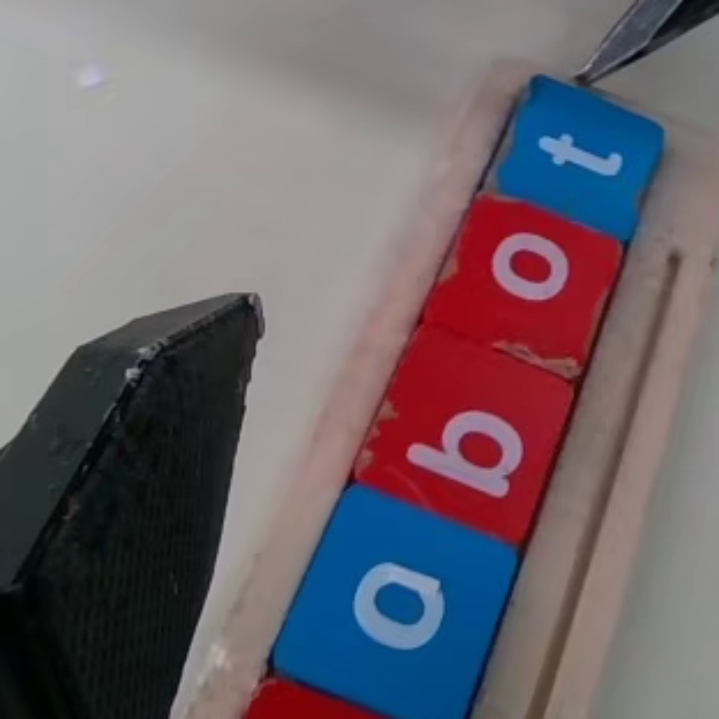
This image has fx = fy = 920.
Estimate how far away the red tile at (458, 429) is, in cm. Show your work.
Actual size ≈ 3.2 cm
Edges: (386, 400), (552, 467)
Apparent size = √((552 - 386)² + (467 - 400)²) = 179 px
Depth = focal length × actual size / apparent size = 920 × 3.2 / 179 = 16.4 cm
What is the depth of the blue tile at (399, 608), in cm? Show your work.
Actual size ≈ 3.1 cm
Edges: (361, 703), (436, 517)
Apparent size = √((436 - 361)² + (703 - 517)²) = 201 px
Depth = focal length × actual size / apparent size = 920 × 3.1 / 201 = 14.2 cm
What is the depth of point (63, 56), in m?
0.188
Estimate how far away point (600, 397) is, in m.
0.175
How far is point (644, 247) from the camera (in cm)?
19.0
